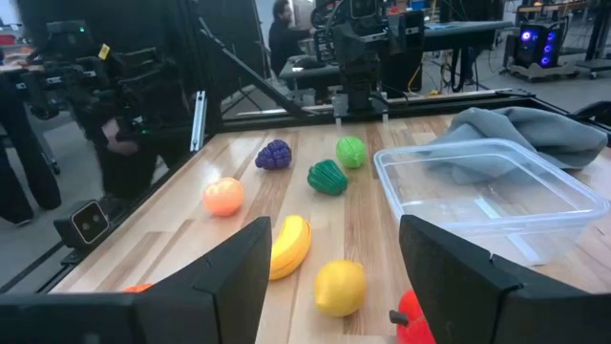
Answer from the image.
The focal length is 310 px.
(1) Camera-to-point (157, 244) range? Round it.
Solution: 39 cm from the camera.
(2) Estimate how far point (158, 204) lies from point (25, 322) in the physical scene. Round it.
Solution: Best guess: 49 cm.
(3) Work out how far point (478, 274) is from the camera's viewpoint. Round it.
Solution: Close to 6 cm.
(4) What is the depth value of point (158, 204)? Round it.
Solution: That's 48 cm.
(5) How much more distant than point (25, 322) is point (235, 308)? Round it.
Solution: 3 cm more distance.
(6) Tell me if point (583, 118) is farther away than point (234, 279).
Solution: yes
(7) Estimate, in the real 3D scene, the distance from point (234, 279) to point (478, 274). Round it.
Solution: Around 5 cm, point to point.
